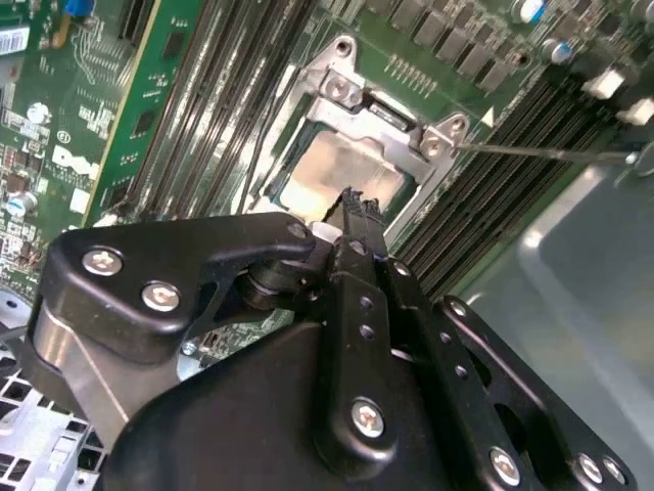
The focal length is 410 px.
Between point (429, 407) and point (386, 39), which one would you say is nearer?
point (429, 407)

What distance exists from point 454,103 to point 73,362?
0.505 ft

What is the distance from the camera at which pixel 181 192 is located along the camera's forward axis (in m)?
0.179

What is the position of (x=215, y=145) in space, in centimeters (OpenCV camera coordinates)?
(-4.6, -4.1, 16.8)

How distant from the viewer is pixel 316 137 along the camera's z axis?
162 millimetres

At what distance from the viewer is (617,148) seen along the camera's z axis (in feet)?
0.558

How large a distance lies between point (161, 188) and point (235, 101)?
0.169 ft

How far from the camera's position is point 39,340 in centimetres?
7.1

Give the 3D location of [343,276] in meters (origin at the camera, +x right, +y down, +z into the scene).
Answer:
(0.005, 0.008, 0.100)

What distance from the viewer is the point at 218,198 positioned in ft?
0.598

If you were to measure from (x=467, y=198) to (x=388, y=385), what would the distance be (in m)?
0.134

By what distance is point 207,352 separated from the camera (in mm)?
240

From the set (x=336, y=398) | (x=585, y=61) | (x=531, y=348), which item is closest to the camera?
(x=336, y=398)

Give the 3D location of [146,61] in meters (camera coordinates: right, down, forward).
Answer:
(-0.055, -0.056, 0.124)

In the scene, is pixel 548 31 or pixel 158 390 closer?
pixel 158 390

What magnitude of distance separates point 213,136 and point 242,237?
8.4 centimetres

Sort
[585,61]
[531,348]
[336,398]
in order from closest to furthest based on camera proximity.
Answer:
[336,398], [585,61], [531,348]

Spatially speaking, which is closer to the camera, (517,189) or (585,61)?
(585,61)

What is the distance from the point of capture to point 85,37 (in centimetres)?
14.7

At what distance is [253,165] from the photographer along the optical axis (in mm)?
173

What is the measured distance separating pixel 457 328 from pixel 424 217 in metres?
0.086

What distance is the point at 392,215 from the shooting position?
0.186m
